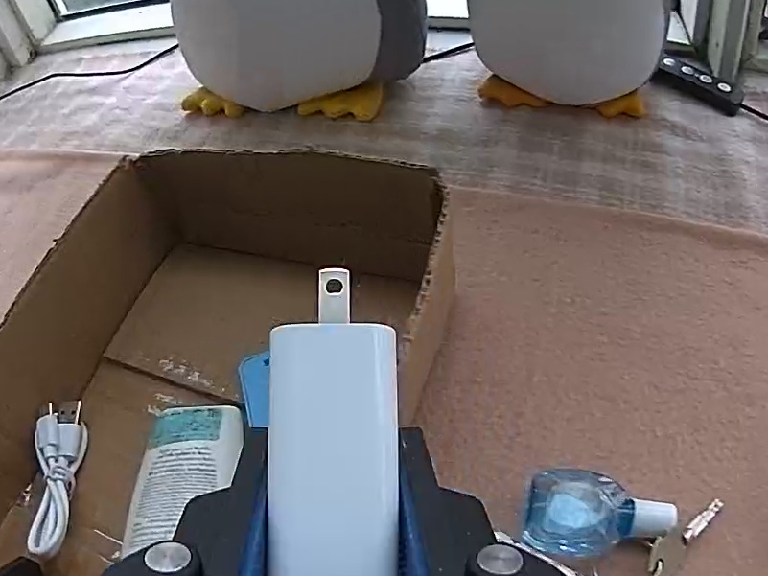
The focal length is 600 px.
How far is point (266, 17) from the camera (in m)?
0.334
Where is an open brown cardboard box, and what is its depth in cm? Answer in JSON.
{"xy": [431, 289], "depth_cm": 19.7}
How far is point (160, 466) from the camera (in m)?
0.213
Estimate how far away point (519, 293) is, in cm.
26.0
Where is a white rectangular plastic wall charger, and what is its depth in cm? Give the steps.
Pixel: (333, 452)
Edges: (267, 426), (398, 426)
Size in pixels = 398 − 267 = 131 px
Real size ≈ 2.2 cm
Distance from the camera = focal length × real size ÷ size in pixels = 600 × 2.2 ÷ 131 = 10.1 cm
